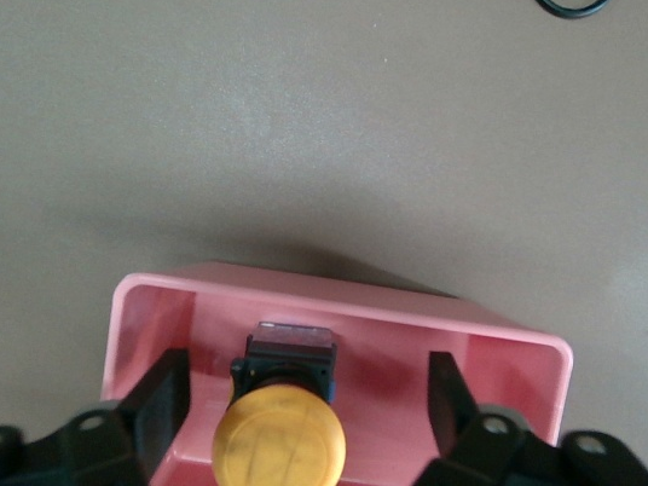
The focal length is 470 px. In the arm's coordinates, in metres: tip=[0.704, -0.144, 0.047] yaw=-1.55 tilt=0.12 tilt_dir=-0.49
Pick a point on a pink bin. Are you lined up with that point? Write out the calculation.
Pink bin: pixel (353, 311)
Spot straight below the gripper: (313, 368)
Error right in the picture ≈ 0.013 m
Error up in the picture ≈ 0.023 m
Picture right, in the arm's axes = (cos(yaw), sin(yaw)) = (cos(-1.55), sin(-1.55)) = (0.021, -1.000)
Picture up, in the arm's axes = (-sin(yaw), cos(yaw)) = (1.000, 0.021)
Move = error right × picture right + error up × picture up = 0.013 × (0.021, -1.000) + 0.023 × (1.000, 0.021) = (0.023, -0.013) m
Target = tip + move = (0.704, -0.144) + (0.023, -0.013) = (0.727, -0.157) m
Distance to move = √(0.023² + (-0.013)²) = 0.026 m
Lined up (within 0.02 m)? 0.026 ≥ 0.02, so no
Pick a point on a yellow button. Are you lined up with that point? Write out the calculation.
Yellow button: pixel (282, 438)
Spot straight below the gripper: (313, 368)
Error right in the picture ≈ -0.009 m
Error up in the picture ≈ -0.007 m
Picture right, in the arm's axes = (cos(yaw), sin(yaw)) = (cos(-1.55), sin(-1.55)) = (0.021, -1.000)
Picture up, in the arm's axes = (-sin(yaw), cos(yaw)) = (1.000, 0.021)
Move = error right × picture right + error up × picture up = -0.009 × (0.021, -1.000) + (-0.007) × (1.000, 0.021) = (-0.007, 0.009) m
Target = tip + move = (0.704, -0.144) + (-0.007, 0.009) = (0.697, -0.135) m
Distance to move = √((-0.007)² + 0.009²) = 0.011 m
Lined up (within 0.02 m)? 0.011 < 0.02, so yes
